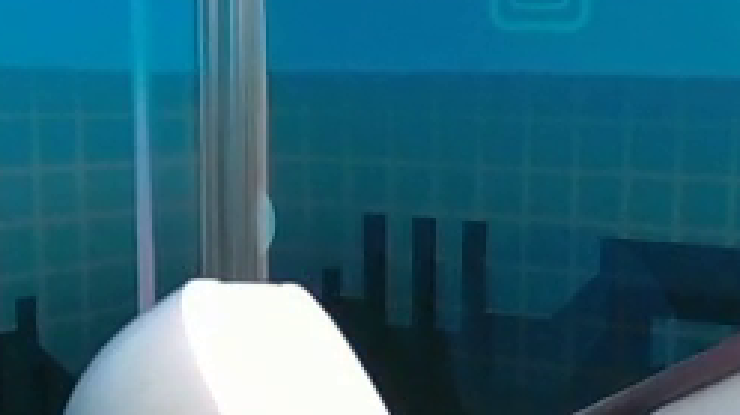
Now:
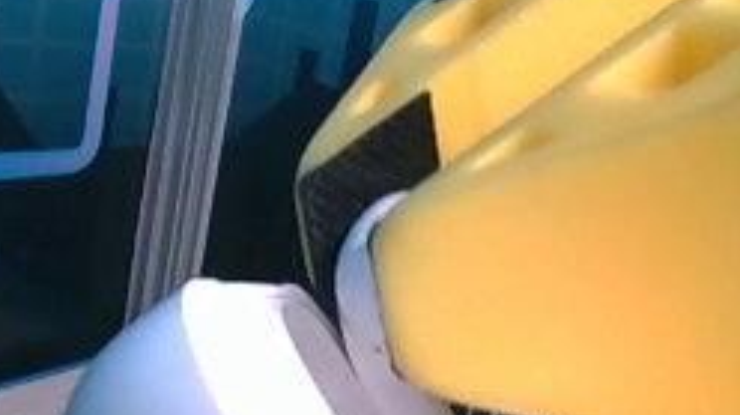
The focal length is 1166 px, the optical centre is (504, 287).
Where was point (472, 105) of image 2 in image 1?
out of view
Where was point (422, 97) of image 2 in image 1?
moved
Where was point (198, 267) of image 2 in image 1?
out of view
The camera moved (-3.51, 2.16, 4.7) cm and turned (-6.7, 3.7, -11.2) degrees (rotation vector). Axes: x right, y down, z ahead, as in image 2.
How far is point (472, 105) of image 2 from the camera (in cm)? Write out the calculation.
Same point in image 1: out of view, so can't triangulate
Depth ≈ 11.4 cm
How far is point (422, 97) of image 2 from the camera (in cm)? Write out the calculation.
Same point in image 1: it moved, so can't triangulate
Depth ≈ 11.1 cm
